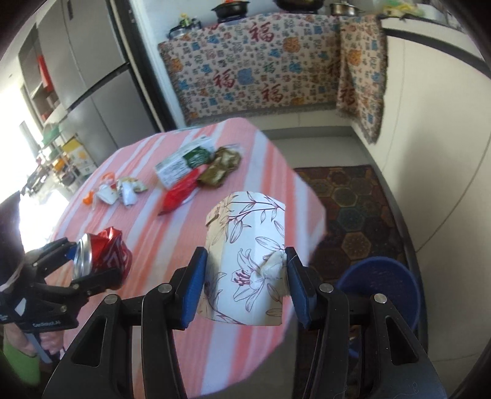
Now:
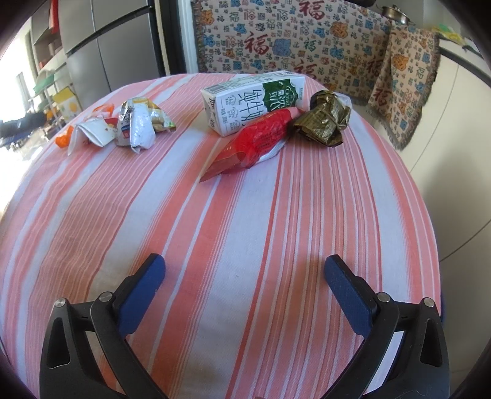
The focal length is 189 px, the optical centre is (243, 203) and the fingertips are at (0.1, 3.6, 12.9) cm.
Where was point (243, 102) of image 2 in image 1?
[174, 171]
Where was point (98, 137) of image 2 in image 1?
[108, 199]
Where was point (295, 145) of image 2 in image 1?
[204, 188]
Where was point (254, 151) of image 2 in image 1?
[176, 201]
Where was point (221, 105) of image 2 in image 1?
[161, 176]
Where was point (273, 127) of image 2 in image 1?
[187, 183]
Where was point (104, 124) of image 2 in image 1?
[110, 190]
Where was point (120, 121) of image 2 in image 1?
[118, 190]
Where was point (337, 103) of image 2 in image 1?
[227, 154]
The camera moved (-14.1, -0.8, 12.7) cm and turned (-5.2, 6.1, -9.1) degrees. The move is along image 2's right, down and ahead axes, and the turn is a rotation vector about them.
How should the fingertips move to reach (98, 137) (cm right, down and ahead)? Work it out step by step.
Match in image 1: (108, 199)
Lens distortion: too large to triangulate
Depth ~ 15.8 cm
Right of the camera ~ -16.4 cm
Down from the camera ~ -7.6 cm
Offset = (right, down, depth) - fingertips = (-16.4, -7.6, 15.8) - (0.1, 3.6, 12.9) = (-16.5, -11.2, 2.9) cm
Between the fingers? no
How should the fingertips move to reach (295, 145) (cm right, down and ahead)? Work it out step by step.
Match in image 1: (204, 188)
Lens distortion: small
Corrected for the turn = (204, 188) rotated by (5.2, -6.1, 9.1) degrees = (186, 162)
Shift in x = 186 - 295 = -109 px
Pixels from centre = 186 - 243 = -57 px
Depth = (focal length * move right - pixels from centre * move ahead) / shift = (189 * (-14.1) - (-57) * 12.7) / (-109) = (-2664.9 - (-723.9)) / (-109) = -1941 / (-109) = 17.8 cm
Right of the camera ~ 5.2 cm
Down from the camera ~ -5.9 cm
Offset = (right, down, depth) - fingertips = (5.2, -5.9, 17.8) - (0.1, 3.6, 12.9) = (5.1, -9.5, 4.9) cm
Between the fingers? no
